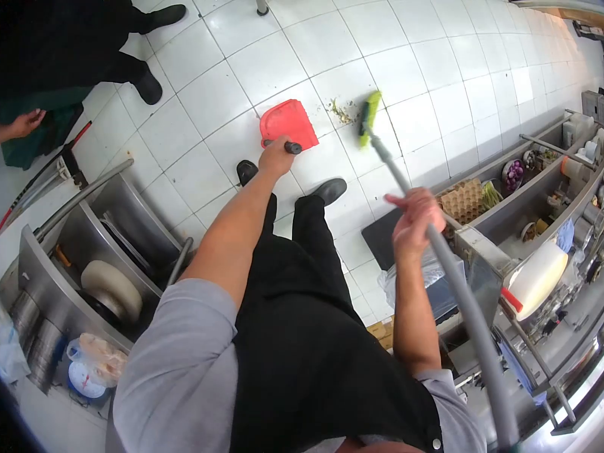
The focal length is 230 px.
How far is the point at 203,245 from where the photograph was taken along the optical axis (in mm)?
331

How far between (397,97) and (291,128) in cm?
60.3

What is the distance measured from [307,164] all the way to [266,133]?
11.65 inches

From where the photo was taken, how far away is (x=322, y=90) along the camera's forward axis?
39.39 inches

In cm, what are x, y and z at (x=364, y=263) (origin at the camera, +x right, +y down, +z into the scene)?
(43.1, 25.4, 155.7)

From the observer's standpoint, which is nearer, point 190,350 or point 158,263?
point 190,350

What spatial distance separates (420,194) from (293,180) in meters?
0.95

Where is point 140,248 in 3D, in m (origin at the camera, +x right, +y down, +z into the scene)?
(-0.943, 0.123, 1.110)

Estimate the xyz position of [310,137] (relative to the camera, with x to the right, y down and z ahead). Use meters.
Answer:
(0.035, -0.448, 1.120)

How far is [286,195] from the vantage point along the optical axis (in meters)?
1.25

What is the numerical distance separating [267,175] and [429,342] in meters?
0.49

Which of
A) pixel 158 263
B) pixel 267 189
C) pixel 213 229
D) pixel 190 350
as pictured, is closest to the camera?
pixel 190 350

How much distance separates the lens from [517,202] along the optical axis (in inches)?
33.99

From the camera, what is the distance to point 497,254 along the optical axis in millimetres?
637

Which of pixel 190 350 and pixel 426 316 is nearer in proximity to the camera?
pixel 190 350

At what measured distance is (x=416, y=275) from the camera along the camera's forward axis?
363 millimetres

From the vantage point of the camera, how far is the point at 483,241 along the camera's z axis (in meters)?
0.74

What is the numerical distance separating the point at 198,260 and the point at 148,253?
1082mm

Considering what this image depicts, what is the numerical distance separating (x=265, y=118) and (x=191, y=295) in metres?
0.95

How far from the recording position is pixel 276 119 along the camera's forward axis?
3.374ft

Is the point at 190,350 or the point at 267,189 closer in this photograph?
the point at 190,350

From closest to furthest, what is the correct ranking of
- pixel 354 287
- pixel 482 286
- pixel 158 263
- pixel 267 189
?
1. pixel 267 189
2. pixel 482 286
3. pixel 158 263
4. pixel 354 287

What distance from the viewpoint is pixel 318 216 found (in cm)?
111.8
